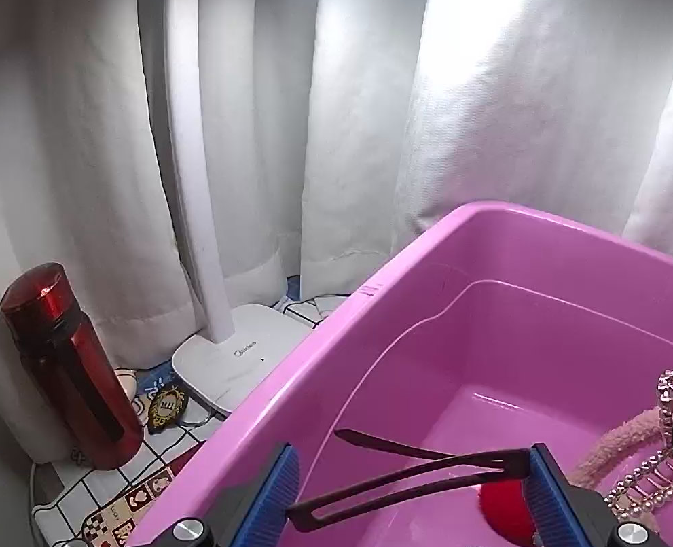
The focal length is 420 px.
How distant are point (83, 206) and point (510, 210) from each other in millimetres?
367

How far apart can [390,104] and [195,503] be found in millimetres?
381

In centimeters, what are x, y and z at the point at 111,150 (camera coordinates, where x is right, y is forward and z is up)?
(-19.0, 30.4, 10.8)

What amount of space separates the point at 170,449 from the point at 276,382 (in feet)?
0.838

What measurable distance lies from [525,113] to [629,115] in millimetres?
102

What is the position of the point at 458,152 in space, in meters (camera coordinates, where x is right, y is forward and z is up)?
(0.082, 0.276, 0.087)

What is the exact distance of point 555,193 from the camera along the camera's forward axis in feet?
1.034

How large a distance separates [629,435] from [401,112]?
0.353 metres

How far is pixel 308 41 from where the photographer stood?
0.410m

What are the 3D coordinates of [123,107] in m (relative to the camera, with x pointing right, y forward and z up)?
(-0.176, 0.290, 0.139)

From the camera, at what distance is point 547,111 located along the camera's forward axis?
272mm

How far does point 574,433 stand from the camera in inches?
12.53

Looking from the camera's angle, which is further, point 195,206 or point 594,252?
point 195,206

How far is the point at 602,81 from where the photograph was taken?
0.260 meters

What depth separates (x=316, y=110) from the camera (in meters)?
0.374

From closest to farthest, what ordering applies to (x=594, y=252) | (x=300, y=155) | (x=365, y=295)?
(x=365, y=295) < (x=594, y=252) < (x=300, y=155)

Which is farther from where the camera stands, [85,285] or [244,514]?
[85,285]

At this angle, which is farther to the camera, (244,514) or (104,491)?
(104,491)

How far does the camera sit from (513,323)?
330 millimetres

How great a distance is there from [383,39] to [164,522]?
39.2 cm

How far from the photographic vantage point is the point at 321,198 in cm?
42.9

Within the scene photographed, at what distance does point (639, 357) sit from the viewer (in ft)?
0.887

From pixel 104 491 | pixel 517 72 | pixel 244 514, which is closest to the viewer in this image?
pixel 244 514
